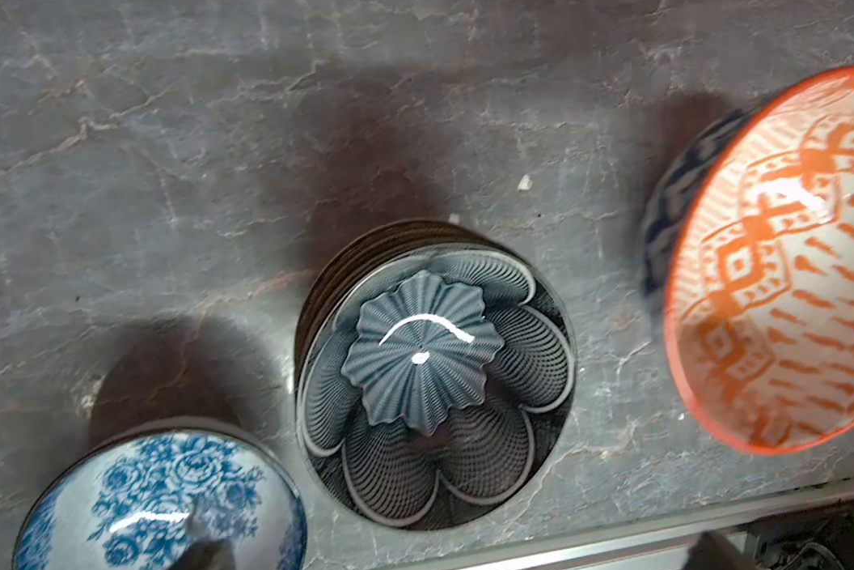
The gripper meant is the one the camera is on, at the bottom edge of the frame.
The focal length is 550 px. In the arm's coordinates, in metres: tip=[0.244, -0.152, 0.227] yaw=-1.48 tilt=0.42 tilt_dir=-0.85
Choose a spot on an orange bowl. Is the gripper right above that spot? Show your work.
Orange bowl: at (800, 329)
Going straight down, the gripper lands at: (345, 318)
Error right in the image ≈ 0.167 m
Error up in the image ≈ -0.005 m
Image right, in the arm's axes = (cos(yaw), sin(yaw)) = (cos(-1.48), sin(-1.48)) = (0.091, -0.996)
Image up, in the arm's axes = (-sin(yaw), cos(yaw)) = (0.996, 0.091)
Move = error right · image right + error up · image up = 0.167 · (0.091, -0.996) + (-0.005) · (0.996, 0.091) = (0.010, -0.167) m
Target = tip + move = (0.244, -0.152) + (0.010, -0.167) = (0.254, -0.319) m
Length of the move = √(0.010² + (-0.167)²) = 0.167 m
Lined up (within 0.02 m)? 0.167 ≥ 0.02, so no
